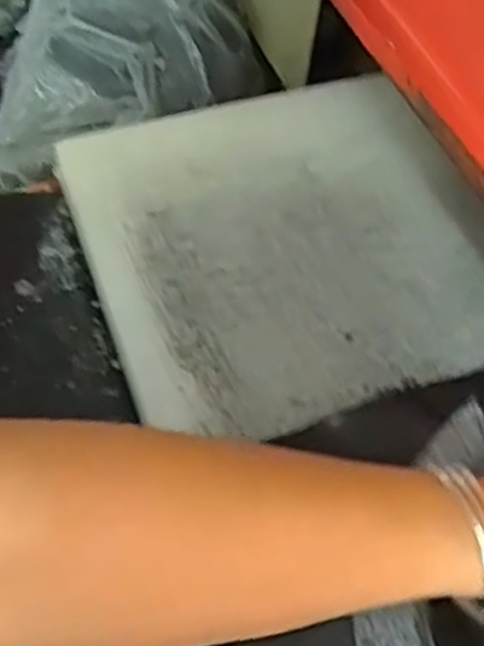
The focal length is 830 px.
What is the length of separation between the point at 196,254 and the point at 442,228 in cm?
18.3

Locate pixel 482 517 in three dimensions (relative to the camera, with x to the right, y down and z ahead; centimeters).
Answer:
(10.3, 8.2, 37.2)

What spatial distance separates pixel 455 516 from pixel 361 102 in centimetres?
40.0

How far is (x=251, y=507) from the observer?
1.084 ft

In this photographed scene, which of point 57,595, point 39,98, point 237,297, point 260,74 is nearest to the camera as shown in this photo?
point 57,595

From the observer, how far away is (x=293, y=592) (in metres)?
0.34

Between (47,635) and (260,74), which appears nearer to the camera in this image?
(47,635)

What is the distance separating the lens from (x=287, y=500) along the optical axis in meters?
0.34

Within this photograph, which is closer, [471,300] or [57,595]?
[57,595]

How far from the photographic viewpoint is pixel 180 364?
1.707 feet

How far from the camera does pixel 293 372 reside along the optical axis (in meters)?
0.53

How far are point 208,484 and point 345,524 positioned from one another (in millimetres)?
61

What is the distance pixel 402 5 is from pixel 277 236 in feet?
0.65

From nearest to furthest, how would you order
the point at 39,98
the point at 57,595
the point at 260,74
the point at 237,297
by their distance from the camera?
the point at 57,595 → the point at 237,297 → the point at 39,98 → the point at 260,74

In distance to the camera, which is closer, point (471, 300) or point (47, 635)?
point (47, 635)

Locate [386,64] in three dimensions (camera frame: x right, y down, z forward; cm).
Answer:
(11.2, -19.9, 62.5)

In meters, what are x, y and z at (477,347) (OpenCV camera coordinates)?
(0.153, 0.015, 0.551)

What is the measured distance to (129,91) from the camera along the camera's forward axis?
0.76 m

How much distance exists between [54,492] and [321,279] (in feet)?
1.02

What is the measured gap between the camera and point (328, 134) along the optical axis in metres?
0.65

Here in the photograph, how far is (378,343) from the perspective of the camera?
1.798ft

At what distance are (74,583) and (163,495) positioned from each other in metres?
0.04

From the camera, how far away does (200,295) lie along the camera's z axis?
1.832 ft
